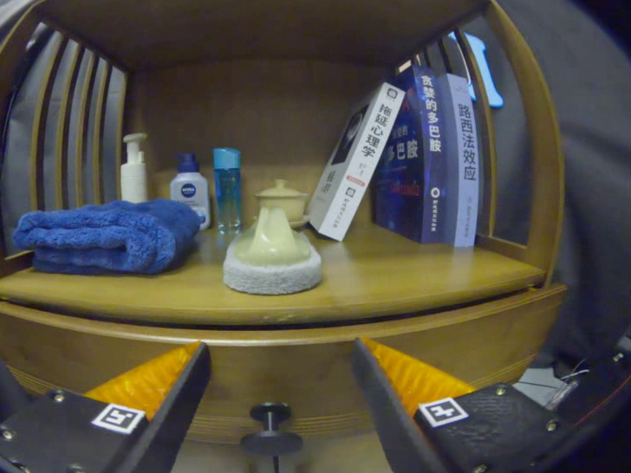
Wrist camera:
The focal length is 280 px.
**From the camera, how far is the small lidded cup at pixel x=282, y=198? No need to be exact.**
0.39m

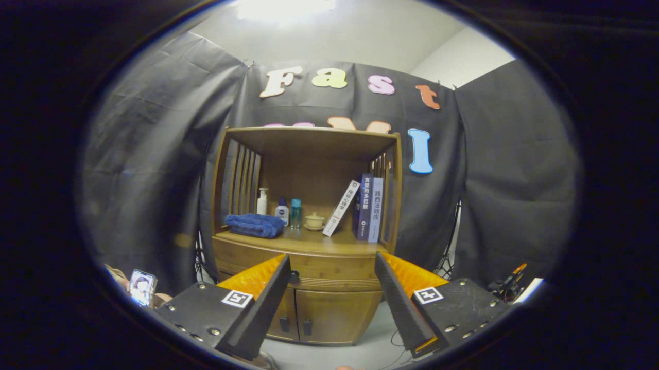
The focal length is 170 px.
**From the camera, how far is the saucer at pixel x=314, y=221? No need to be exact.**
0.67m

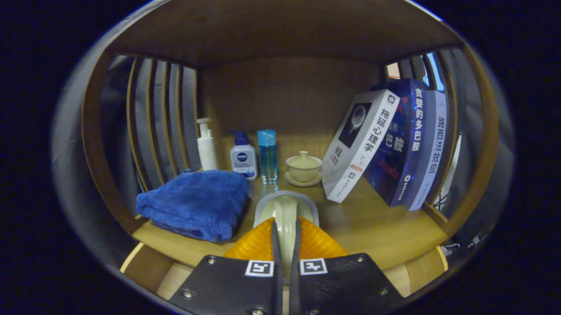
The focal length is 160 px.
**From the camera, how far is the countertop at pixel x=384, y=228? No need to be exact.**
0.19m

